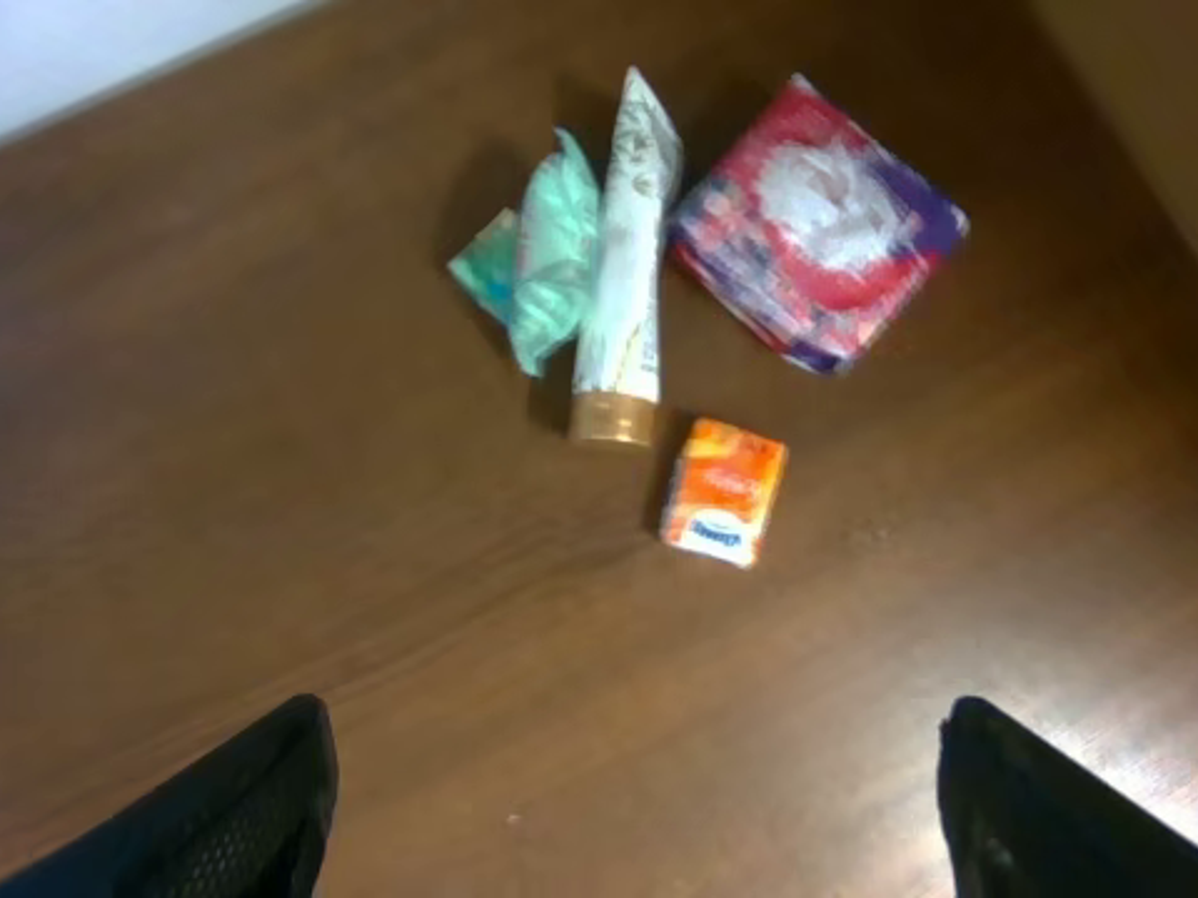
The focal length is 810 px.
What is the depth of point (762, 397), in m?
0.51
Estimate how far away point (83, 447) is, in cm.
48.5
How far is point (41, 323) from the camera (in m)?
0.50
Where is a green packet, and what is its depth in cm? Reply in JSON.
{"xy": [522, 270], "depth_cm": 42.7}
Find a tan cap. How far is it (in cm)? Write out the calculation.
Position in the image: (612, 415)
Endpoints: (573, 414), (653, 420)
Size in pixels = sqrt((653 - 573)**2 + (420 - 414)**2) = 80 px
Real size ~ 4.8 cm
Distance from the camera = focal length * real size / size in pixels = 810 * 4.8 / 80 = 48.6 cm
